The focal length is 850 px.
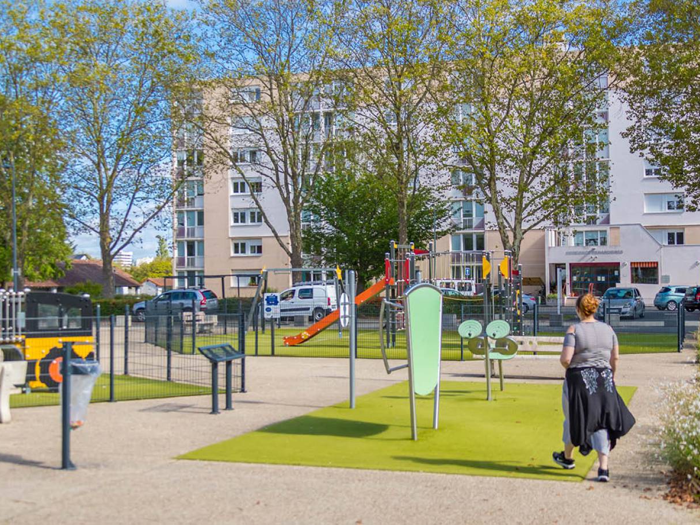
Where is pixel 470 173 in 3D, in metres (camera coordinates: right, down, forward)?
(5.65, -4.16, 39.80)

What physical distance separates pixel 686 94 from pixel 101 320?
27.4 m

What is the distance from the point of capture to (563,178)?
112ft

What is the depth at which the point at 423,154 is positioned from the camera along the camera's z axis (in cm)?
3393

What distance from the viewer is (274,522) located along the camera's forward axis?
6.27 meters

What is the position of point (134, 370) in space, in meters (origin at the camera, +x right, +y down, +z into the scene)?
(-3.79, 1.90, 14.87)

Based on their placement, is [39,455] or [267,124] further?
[267,124]

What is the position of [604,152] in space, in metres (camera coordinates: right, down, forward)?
(19.03, -8.21, 63.37)

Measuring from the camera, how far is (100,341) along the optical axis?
510 inches

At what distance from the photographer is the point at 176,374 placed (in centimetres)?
1570

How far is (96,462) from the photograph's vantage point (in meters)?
8.43

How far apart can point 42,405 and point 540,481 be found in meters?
7.77

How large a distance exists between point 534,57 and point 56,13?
22642 mm

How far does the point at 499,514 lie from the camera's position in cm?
646

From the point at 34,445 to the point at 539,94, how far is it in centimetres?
2720

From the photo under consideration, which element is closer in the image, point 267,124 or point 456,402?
point 456,402

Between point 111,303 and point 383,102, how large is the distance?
18.6m

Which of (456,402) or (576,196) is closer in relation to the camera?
(456,402)

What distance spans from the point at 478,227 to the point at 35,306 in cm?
5577

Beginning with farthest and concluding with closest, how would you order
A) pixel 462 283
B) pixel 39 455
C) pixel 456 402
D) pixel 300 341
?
pixel 462 283 → pixel 300 341 → pixel 456 402 → pixel 39 455

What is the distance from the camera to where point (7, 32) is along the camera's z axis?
40.0 metres

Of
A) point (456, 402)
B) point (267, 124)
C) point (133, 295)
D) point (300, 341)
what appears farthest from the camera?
point (133, 295)

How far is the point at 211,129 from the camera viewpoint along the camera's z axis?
39942mm
